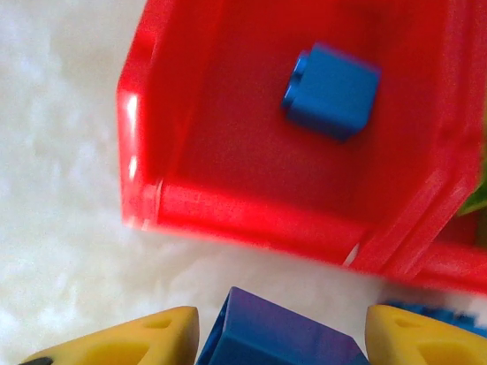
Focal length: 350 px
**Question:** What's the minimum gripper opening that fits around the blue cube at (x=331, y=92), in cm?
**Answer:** approx. 4.5cm

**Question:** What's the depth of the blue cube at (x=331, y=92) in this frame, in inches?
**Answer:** approx. 6.9in

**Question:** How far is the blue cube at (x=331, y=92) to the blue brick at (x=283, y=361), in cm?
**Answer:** approx. 14.0cm

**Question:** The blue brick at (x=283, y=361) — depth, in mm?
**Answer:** approx. 66mm

